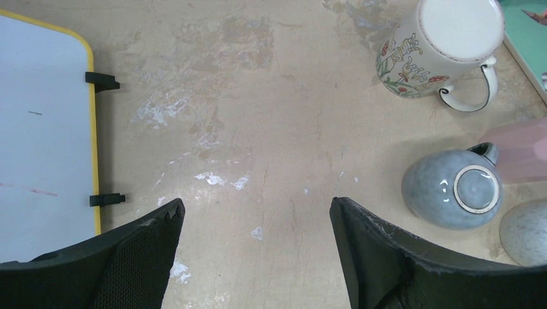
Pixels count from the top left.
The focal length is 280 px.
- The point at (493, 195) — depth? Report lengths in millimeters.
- ~299 mm
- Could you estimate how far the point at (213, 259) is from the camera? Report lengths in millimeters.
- ~355 mm
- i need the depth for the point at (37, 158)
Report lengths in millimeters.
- ~291 mm
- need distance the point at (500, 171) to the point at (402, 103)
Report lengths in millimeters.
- ~159 mm
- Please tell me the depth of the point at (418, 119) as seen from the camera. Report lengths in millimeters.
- ~398 mm
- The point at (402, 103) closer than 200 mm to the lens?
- no
